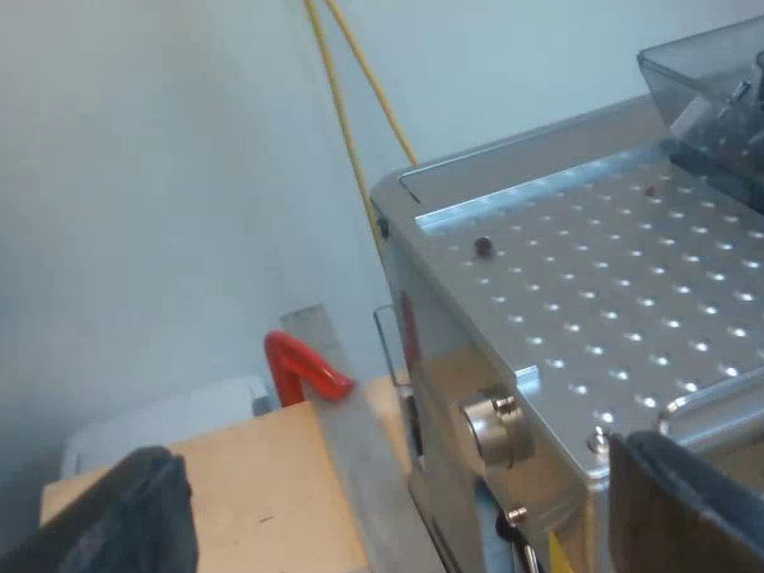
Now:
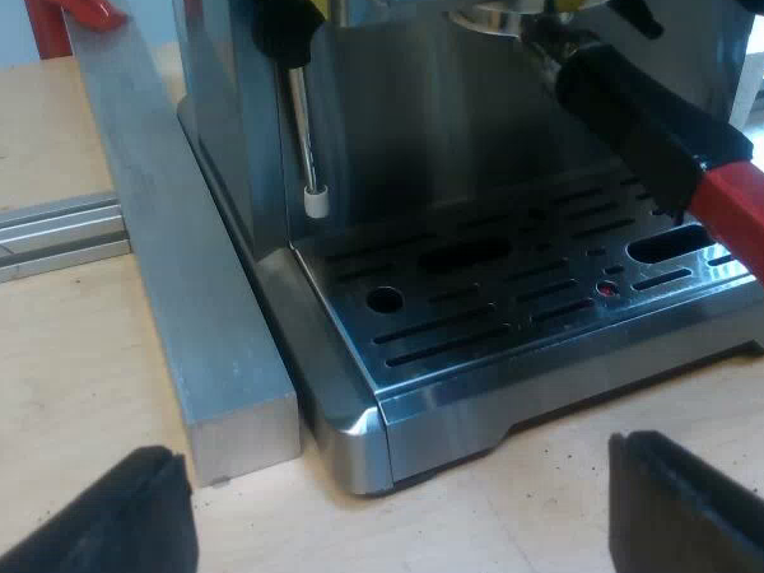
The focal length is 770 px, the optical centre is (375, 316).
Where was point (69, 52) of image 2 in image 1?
[303, 399]
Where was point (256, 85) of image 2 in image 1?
[497, 548]
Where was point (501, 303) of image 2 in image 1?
out of view
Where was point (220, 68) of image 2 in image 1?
[463, 520]
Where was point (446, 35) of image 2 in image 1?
hidden
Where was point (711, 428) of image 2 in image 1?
out of view
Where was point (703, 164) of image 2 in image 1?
out of view
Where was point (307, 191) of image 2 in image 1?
out of view
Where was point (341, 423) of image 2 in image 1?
out of view
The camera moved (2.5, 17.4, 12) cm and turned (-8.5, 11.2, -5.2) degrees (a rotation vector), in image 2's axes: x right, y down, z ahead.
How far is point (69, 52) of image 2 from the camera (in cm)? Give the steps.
Same point in image 1: (303, 399)
Lens distortion: small
With the camera's turn undone = (303, 399) rotated by (8.5, -11.2, 5.2) degrees = (145, 271)
Parallax in y = 271 - 52 = 219 px
Pixels from centre = 271 - 316 = -45 px
Depth = (focal length * move down - pixels from centre * move ahead) / parallax = (770 * 17.4 - (-45) * 12) / 219 = (13398 - (-540)) / 219 = 13938 / 219 = 63.6 cm
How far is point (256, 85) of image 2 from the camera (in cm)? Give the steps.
Same point in image 1: (497, 548)
Lens distortion: small
With the camera's turn undone = (497, 548) rotated by (8.5, -11.2, 5.2) degrees = (328, 429)
Parallax in y = 429 - 85 = 344 px
Pixels from centre = 429 - 316 = 113 px
Depth = (focal length * move down - pixels from centre * move ahead) / parallax = (770 * 17.4 - 113 * 12) / 344 = (13398 - 1356) / 344 = 12042 / 344 = 35.0 cm
